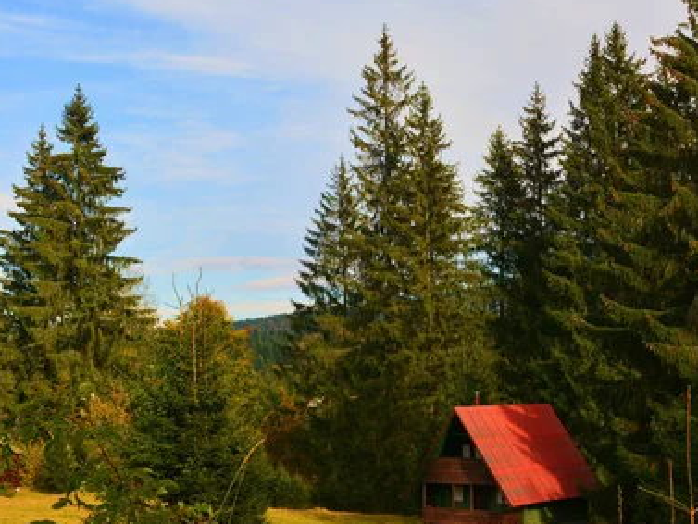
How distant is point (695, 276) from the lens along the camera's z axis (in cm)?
2555

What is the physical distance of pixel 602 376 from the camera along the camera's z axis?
1098 inches

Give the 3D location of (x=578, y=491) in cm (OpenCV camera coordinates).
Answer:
(821, 821, 2936)

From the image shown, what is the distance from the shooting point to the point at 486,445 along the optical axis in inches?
1114

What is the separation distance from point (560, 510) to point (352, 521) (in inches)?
305

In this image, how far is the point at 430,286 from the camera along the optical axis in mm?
36993

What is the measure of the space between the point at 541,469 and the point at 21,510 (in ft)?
57.6

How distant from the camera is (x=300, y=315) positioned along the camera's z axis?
4479 cm

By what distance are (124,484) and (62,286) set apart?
120 feet

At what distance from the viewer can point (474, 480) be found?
1133 inches

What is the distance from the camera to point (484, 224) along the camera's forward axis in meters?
39.9

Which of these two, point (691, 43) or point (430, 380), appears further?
point (430, 380)

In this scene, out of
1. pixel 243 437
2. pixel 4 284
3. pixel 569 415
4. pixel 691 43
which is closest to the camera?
pixel 243 437

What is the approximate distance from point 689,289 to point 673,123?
5.31 m

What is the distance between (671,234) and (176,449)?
18118 millimetres

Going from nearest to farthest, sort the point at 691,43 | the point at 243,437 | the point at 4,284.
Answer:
the point at 243,437 < the point at 691,43 < the point at 4,284

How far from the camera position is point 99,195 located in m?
39.6

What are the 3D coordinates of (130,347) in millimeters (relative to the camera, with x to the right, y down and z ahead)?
(-9703, 3815, 38084)

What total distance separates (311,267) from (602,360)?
1938 cm

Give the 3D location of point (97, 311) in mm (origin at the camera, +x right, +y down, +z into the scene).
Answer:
(-11248, 2265, 38471)

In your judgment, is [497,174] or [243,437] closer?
[243,437]

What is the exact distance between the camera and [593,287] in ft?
107

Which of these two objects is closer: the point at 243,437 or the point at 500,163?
the point at 243,437
